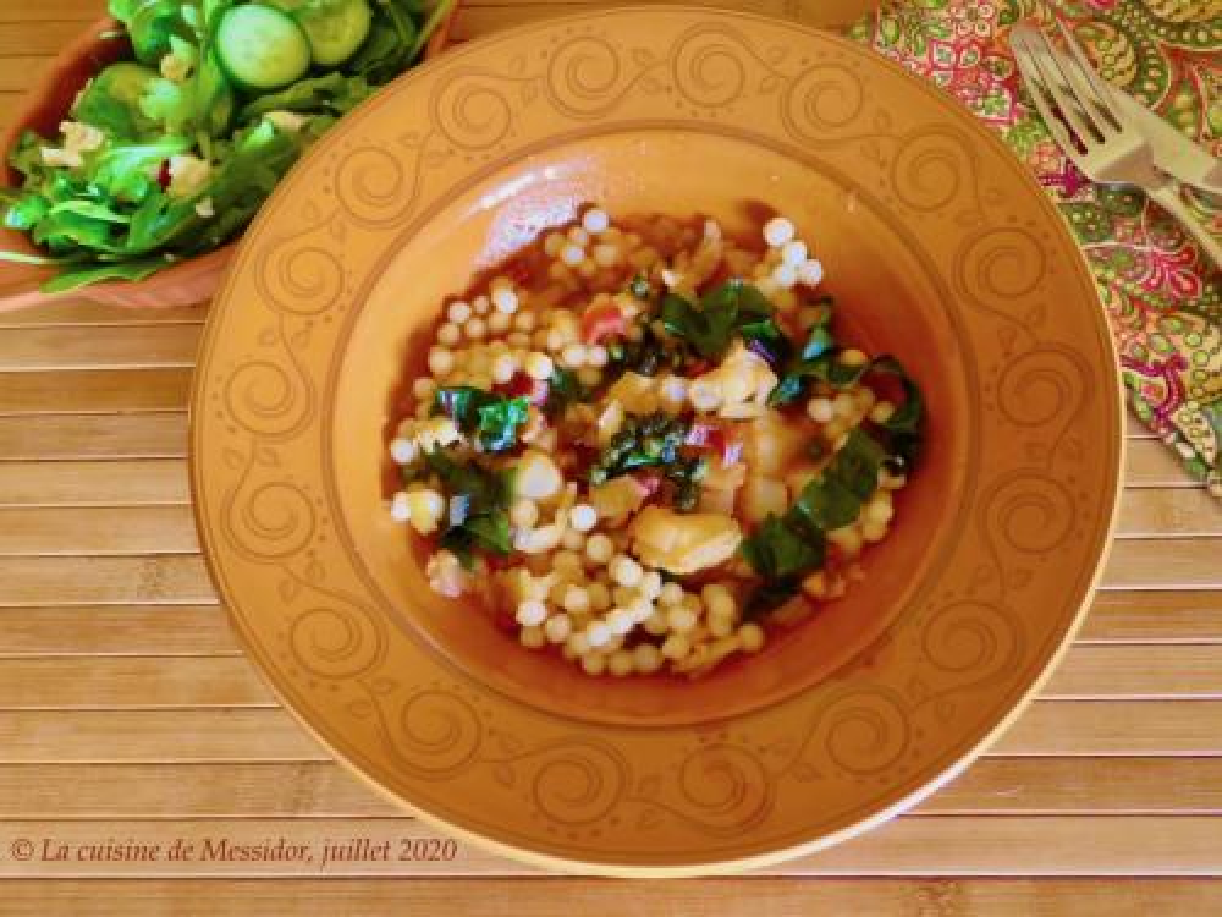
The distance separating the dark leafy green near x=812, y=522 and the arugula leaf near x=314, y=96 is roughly 22cm.
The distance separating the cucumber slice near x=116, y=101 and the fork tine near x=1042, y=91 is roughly 30cm.
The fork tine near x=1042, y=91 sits 62cm from the camera.
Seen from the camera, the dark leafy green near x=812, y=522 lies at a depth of 54cm.
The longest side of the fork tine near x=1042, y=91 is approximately 5cm.
